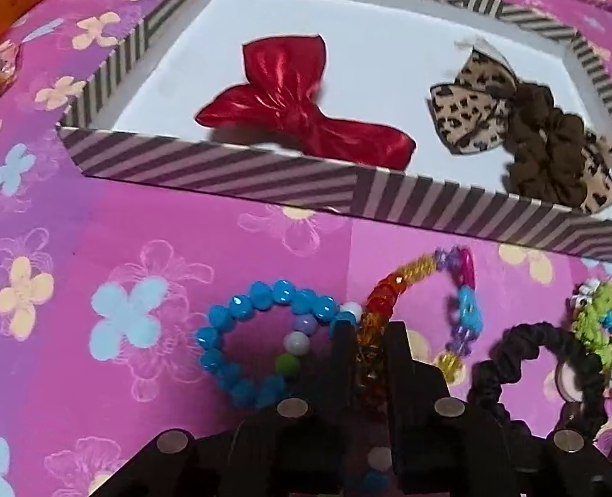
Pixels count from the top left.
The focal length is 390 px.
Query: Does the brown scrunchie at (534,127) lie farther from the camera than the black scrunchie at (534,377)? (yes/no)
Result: Yes
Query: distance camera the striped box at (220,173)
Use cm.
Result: 16.2
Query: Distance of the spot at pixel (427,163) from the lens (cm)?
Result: 19.3
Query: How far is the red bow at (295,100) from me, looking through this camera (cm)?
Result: 18.4
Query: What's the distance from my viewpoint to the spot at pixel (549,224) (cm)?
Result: 15.0
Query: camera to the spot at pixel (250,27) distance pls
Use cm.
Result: 25.2
